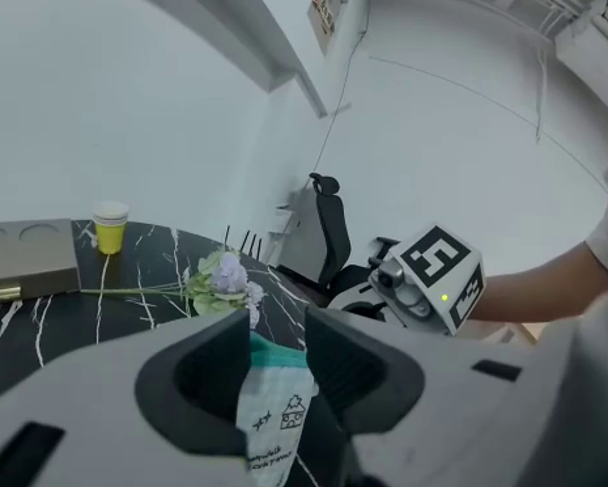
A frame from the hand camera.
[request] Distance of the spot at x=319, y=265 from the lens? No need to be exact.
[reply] ~176 centimetres
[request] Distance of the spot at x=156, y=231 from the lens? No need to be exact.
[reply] ~46 centimetres
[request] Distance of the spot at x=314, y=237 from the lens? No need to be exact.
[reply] ~172 centimetres
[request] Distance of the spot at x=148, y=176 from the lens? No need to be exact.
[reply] ~48 centimetres
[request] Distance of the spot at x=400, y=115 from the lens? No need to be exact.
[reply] ~131 centimetres
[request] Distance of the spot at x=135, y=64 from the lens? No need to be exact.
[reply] ~26 centimetres
